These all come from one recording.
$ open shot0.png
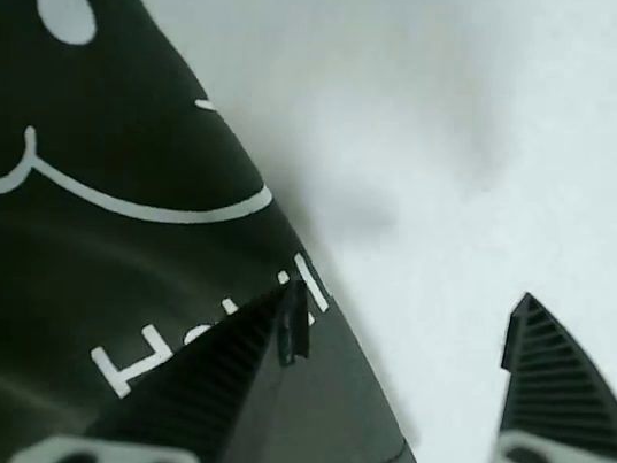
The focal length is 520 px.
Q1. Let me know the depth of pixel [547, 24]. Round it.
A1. around 0.13 metres

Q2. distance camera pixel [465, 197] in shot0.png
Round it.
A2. around 0.15 metres

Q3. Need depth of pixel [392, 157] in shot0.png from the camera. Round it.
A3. around 0.14 metres

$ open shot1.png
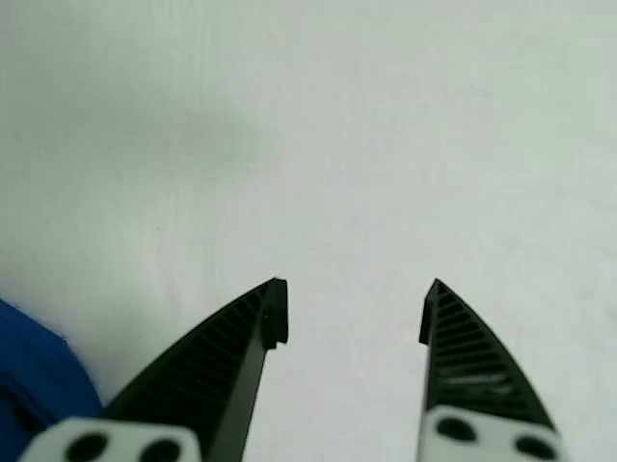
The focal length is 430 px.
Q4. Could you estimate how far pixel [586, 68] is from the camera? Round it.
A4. around 0.20 metres

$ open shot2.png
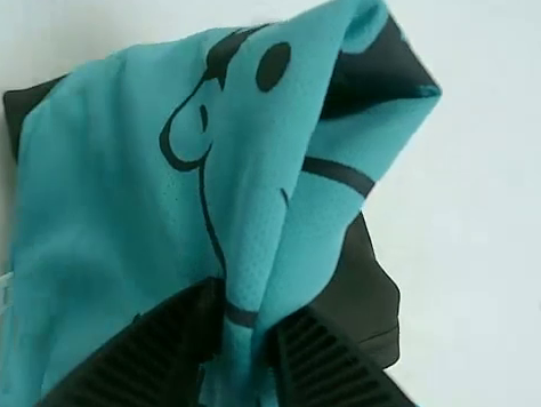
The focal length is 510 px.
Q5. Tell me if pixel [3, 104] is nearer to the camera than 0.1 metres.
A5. no

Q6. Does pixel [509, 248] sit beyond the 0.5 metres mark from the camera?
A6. no

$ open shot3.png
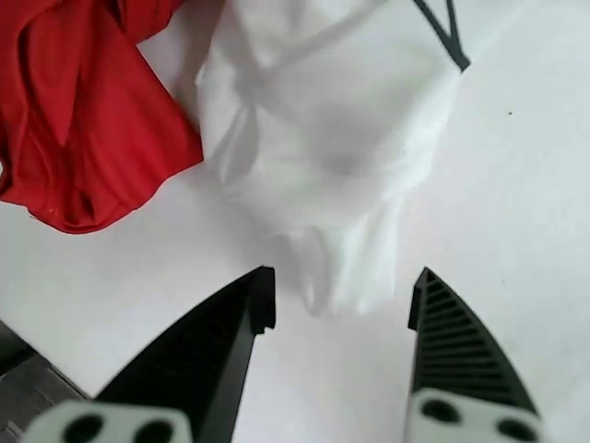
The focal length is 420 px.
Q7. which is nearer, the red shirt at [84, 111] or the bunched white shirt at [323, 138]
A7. the bunched white shirt

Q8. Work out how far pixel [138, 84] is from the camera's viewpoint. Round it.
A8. around 0.17 metres

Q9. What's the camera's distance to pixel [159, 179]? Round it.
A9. around 0.19 metres

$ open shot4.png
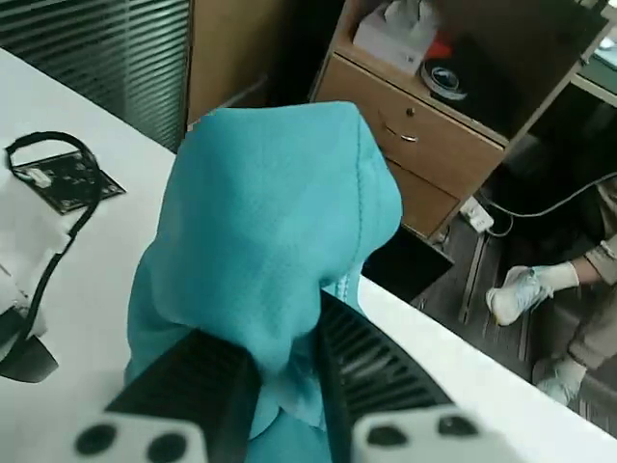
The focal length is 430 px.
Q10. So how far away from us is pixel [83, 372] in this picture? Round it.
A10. around 0.34 metres

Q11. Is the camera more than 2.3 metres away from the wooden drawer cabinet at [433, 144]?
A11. no

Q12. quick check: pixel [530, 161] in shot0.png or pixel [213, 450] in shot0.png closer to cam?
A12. pixel [213, 450] in shot0.png

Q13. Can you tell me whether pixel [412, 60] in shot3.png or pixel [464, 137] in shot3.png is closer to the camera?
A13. pixel [412, 60] in shot3.png

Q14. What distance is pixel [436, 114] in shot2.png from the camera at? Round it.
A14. around 0.28 metres

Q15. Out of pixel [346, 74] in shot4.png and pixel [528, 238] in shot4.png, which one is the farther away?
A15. pixel [528, 238] in shot4.png

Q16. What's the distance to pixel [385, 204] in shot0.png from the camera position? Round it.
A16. around 0.15 metres

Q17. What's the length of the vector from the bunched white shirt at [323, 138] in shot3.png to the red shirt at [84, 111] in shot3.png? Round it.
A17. around 0.10 metres

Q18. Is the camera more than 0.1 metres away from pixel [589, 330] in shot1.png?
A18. yes

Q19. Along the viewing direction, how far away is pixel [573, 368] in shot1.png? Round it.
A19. around 0.22 metres

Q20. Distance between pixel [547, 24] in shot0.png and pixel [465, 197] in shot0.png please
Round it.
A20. around 0.05 metres

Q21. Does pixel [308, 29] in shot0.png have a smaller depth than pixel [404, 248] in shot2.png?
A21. yes

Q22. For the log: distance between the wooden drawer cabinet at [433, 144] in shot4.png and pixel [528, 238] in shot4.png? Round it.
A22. around 0.88 metres

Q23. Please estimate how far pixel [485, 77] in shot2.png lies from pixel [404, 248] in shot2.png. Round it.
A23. around 0.10 metres

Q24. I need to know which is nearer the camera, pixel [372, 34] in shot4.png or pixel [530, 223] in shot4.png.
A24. pixel [372, 34] in shot4.png

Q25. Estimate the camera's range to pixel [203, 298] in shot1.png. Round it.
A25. around 0.22 metres

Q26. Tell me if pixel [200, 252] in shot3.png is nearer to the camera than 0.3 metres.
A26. yes

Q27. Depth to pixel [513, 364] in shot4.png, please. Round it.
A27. around 1.41 metres

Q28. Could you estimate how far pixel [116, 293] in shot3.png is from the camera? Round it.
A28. around 0.21 metres

